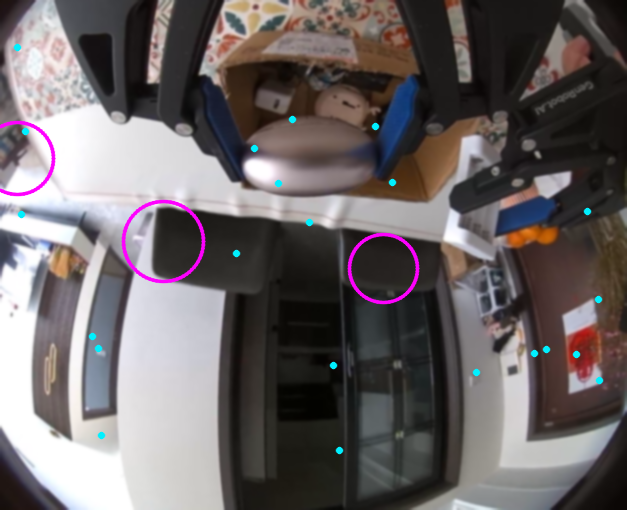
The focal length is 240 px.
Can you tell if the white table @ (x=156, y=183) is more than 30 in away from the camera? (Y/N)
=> N.
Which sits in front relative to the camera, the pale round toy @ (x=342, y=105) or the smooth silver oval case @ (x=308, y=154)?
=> The smooth silver oval case.
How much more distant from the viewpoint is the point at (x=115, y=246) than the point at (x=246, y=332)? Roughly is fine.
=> Roughly 33 in.
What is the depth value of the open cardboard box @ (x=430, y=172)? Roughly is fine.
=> Roughly 11 in.
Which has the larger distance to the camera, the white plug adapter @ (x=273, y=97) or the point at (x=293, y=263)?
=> The point at (x=293, y=263).
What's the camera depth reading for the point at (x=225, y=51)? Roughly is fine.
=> Roughly 9 in.
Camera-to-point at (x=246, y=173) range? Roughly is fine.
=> Roughly 4 in.
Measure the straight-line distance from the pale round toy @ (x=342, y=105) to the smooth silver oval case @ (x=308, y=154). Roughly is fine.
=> Roughly 9 in.
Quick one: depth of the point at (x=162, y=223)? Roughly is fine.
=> Roughly 25 in.
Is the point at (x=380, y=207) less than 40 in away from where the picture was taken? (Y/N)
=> Y.
